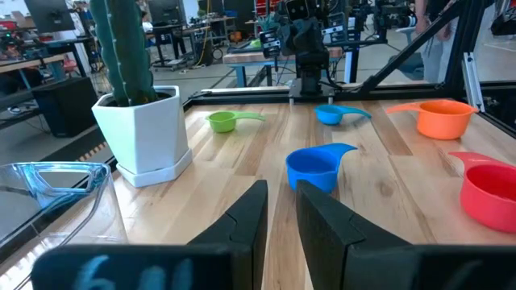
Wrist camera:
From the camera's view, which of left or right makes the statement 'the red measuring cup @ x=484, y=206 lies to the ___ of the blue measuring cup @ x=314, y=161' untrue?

left

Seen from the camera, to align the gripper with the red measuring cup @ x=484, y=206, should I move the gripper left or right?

right

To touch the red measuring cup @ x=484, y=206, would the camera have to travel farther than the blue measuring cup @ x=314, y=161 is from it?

no

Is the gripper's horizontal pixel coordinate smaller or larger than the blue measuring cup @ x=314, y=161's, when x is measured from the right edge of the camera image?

larger

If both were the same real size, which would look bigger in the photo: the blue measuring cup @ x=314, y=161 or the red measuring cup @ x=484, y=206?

the red measuring cup

